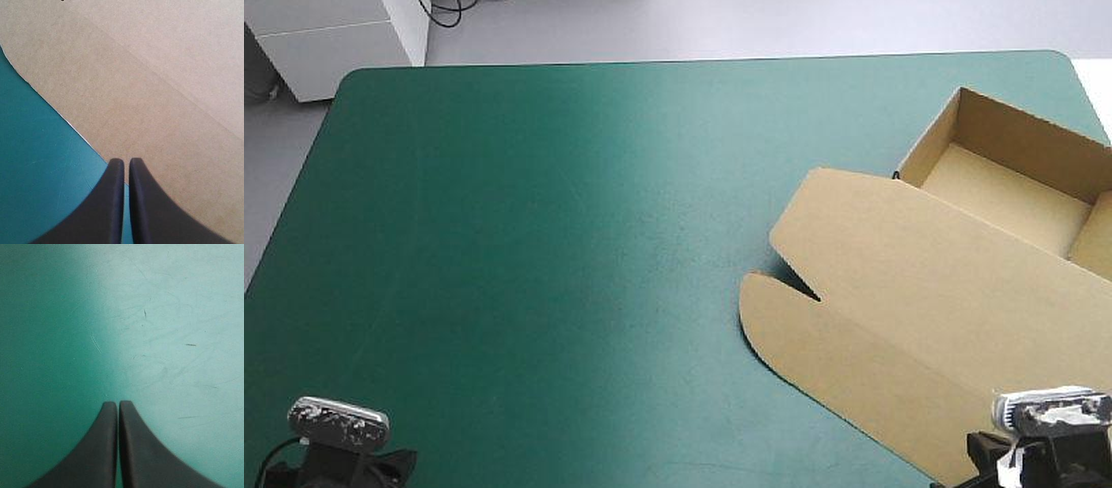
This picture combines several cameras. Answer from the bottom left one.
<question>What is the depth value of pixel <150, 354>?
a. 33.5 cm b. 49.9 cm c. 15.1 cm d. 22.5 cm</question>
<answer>d</answer>
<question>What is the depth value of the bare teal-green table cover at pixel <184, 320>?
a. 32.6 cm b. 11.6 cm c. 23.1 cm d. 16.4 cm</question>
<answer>c</answer>
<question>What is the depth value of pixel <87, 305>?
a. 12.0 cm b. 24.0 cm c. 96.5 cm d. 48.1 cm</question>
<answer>b</answer>
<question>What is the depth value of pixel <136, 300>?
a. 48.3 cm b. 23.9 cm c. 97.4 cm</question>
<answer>b</answer>
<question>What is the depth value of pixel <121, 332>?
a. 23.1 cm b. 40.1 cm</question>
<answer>a</answer>
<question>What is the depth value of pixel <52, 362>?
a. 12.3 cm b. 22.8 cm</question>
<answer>b</answer>
